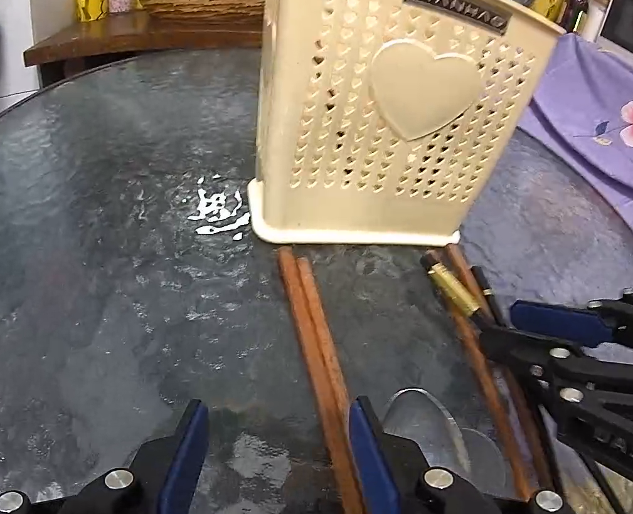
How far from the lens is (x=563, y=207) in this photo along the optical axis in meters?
0.353

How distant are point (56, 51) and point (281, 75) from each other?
734 mm

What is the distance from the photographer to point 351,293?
197 mm

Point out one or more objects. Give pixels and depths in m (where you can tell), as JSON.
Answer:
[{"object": "cream perforated utensil basket", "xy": [381, 111], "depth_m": 0.165}, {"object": "steel spoon", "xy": [426, 424], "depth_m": 0.150}, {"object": "round glass table", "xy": [62, 261]}, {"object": "purple flowered cloth", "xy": [614, 116]}]

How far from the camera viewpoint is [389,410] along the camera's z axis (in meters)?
0.152

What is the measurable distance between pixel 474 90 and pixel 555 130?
0.694m

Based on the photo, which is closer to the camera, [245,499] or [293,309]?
[245,499]

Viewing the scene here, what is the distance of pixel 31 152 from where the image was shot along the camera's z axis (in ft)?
0.824

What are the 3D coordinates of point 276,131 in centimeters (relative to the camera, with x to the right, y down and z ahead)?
(-1.7, -5.7, 16.9)

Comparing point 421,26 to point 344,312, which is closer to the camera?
point 421,26

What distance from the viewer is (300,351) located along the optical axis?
0.165 metres

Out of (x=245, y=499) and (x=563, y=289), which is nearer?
(x=245, y=499)

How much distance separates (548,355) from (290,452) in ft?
0.370

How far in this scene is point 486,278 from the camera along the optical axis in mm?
229

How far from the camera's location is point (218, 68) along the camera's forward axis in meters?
0.441

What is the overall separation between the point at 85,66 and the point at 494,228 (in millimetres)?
792

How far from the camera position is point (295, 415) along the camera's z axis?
0.469ft

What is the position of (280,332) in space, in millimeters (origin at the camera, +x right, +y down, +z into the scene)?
(-16, 34, 171)
